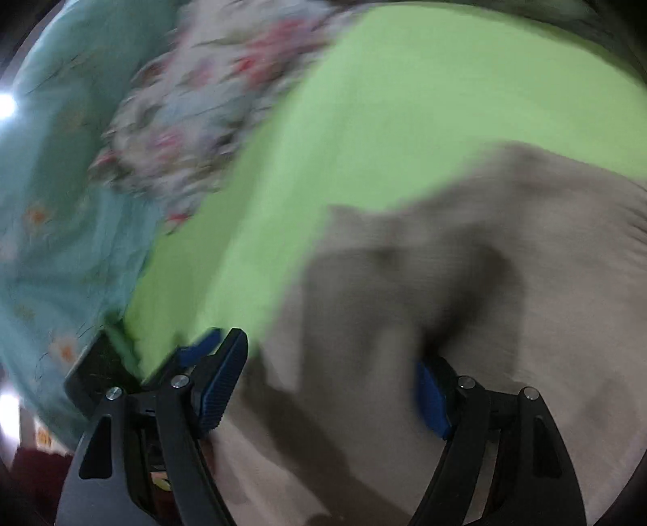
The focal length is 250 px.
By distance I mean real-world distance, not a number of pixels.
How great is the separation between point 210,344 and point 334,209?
16.5 centimetres

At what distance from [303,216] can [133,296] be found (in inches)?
18.11

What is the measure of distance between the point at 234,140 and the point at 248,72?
0.273ft

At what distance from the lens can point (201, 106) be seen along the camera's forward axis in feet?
0.71

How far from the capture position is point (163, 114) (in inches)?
8.71

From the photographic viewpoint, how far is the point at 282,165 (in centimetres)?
16.7

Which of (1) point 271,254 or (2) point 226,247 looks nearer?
(1) point 271,254

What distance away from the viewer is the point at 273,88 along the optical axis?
196 mm

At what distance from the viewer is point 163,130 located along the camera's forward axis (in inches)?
9.23

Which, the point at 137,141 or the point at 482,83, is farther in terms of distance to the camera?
the point at 137,141

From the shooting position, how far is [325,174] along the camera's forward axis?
13.6cm

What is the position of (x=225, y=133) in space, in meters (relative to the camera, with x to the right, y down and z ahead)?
(-0.116, -0.161, 0.255)

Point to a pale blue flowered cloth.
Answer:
[53,223]

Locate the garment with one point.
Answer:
(445, 243)

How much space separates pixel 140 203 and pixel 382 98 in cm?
45.8

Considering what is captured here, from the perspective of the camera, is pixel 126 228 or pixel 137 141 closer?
pixel 137 141

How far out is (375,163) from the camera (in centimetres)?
11.4

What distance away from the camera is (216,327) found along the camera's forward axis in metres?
0.20

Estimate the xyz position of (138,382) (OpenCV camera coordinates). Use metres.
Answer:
(-0.200, 0.127, 0.193)
